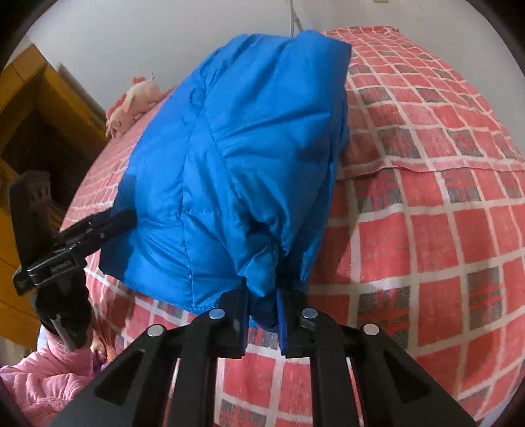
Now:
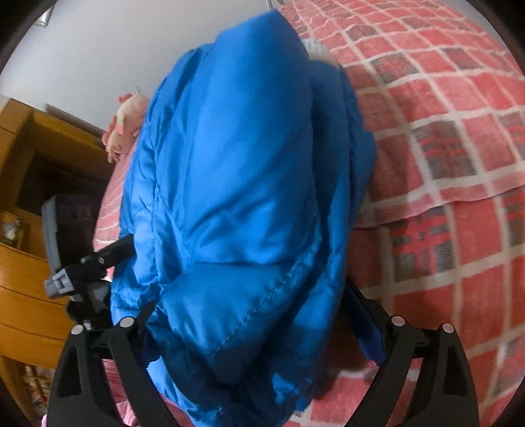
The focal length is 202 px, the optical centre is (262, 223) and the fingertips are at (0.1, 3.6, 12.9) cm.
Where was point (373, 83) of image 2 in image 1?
[356, 103]
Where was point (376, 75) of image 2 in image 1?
[359, 99]
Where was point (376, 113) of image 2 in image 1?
[354, 120]
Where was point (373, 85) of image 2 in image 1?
[356, 104]
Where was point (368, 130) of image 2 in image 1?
[348, 128]
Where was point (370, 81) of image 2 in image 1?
[355, 101]
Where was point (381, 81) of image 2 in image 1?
[362, 102]
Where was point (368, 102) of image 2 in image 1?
[350, 114]
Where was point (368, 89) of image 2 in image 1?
[352, 106]
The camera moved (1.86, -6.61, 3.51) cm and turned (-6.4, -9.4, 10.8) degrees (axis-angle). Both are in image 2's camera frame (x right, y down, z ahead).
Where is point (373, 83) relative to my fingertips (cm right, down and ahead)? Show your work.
Match in image 1: (356, 103)
Lens distortion: too large to triangulate
Depth by eye ≈ 11.5 cm
Right of the camera ≈ 8.9 cm
Down from the camera ≈ -11.2 cm
Offset = (right, down, depth) − fingertips = (8.9, -11.2, 11.5) − (0.1, 3.6, 12.9) = (8.8, -14.8, -1.4) cm
Between the fingers? no
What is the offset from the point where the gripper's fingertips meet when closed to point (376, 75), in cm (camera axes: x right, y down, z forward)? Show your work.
Match in image 1: (359, 99)
Lens distortion: too large to triangulate
Depth by eye ≈ 11.4 cm
Right of the camera ≈ 9.5 cm
Down from the camera ≈ -12.3 cm
Offset = (right, down, depth) − fingertips = (9.5, -12.3, 11.4) − (0.1, 3.6, 12.9) = (9.4, -15.9, -1.5) cm
Between the fingers? no
